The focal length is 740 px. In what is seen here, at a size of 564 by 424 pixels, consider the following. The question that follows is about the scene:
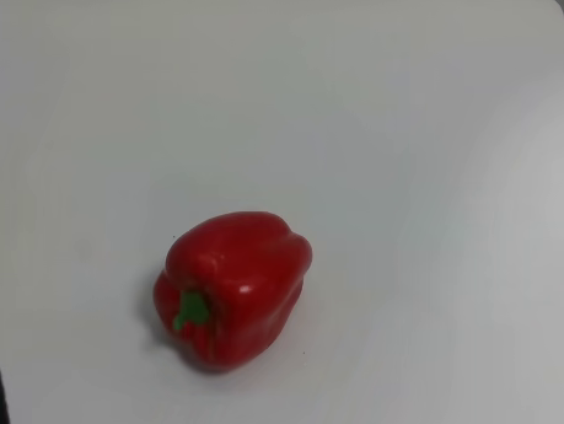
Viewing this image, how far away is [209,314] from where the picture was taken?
0.381 metres

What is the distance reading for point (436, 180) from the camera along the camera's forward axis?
520mm

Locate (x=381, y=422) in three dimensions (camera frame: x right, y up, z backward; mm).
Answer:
(54, -113, -395)

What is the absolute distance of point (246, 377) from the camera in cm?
41.6

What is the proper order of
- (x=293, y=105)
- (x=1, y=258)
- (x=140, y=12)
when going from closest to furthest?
1. (x=1, y=258)
2. (x=293, y=105)
3. (x=140, y=12)

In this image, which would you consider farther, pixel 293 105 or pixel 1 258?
pixel 293 105

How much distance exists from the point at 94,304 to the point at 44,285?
1.38 inches

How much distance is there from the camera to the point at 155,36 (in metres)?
0.644

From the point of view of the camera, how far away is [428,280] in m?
0.460

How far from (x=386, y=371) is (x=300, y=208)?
136mm

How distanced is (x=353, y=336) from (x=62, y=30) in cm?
39.0

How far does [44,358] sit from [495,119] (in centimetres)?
36.0

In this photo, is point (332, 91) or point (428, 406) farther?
point (332, 91)

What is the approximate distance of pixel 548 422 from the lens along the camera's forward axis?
1.287 feet

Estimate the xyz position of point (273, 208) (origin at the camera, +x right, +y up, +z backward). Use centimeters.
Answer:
(-0.6, 0.3, -50.5)

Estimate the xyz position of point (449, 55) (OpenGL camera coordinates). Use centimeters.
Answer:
(13.9, 12.9, -61.8)

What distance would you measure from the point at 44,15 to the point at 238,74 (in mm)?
192

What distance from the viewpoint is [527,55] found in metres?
0.614

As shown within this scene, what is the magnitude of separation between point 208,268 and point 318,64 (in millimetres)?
287

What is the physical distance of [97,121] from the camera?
568 millimetres

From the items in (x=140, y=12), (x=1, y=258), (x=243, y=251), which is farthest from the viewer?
(x=140, y=12)

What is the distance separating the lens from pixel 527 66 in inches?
23.82

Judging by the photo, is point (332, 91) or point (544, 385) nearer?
point (544, 385)
